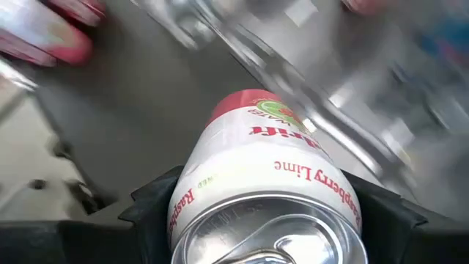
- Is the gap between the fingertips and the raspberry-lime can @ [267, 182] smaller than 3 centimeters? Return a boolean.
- False
